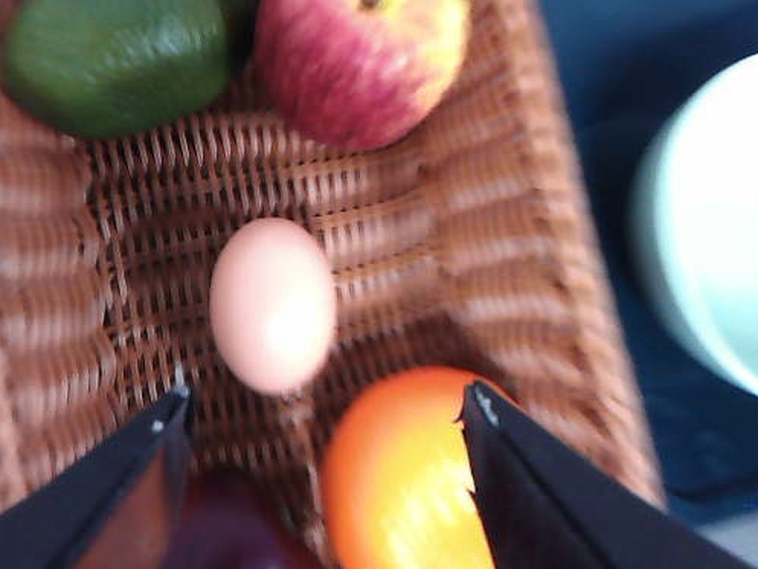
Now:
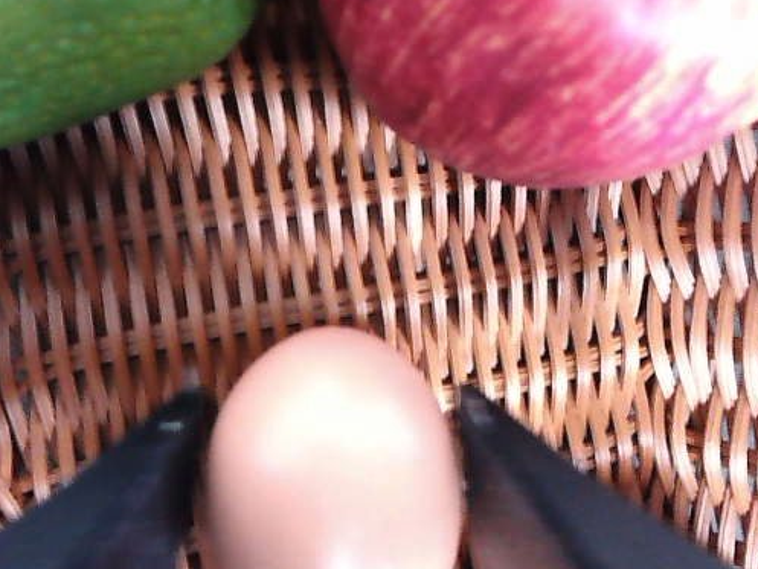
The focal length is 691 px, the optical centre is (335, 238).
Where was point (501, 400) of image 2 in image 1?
[364, 283]
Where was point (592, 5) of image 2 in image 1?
[341, 51]
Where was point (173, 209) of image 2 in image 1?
[189, 184]
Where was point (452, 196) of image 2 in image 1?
[330, 174]
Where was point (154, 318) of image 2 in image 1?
[180, 238]
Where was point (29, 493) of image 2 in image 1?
[113, 333]
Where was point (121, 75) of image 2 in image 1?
[177, 100]
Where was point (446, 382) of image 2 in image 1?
[334, 274]
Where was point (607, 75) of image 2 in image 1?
[351, 74]
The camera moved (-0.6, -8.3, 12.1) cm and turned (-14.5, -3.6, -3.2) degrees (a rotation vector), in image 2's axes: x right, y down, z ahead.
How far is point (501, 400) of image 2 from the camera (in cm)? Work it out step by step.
Match in image 1: (364, 283)
Lens distortion: small
Corrected for the turn = (364, 283) rotated by (14.5, 3.6, 3.2) degrees = (411, 109)
Disparity in y = 109 - 400 = -291 px
Pixels from centre = 109 - 238 = -129 px
Depth = (focal length · move down - pixels from centre · move ahead) / disparity = (691 · (-8.3) - (-129) · 12.1) / (-291) = (-5735.3 - (-1560.9)) / (-291) = -4174.4 / (-291) = 14.3 cm
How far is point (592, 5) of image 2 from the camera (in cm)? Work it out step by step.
Match in image 1: (341, 51)
Lens distortion: small
Corrected for the turn = (341, 51) rotated by (14.5, 3.6, 3.2) degrees = (405, -154)
Disparity in x = 405 - 592 = -187 px
Pixels from centre = 405 - 335 = 70 px
Depth = (focal length · move right - pixels from centre · move ahead) / disparity = (691 · (-0.6) - 70 · 12.1) / (-187) = (-414.6 - 847) / (-187) = -1261.6 / (-187) = 6.7 cm
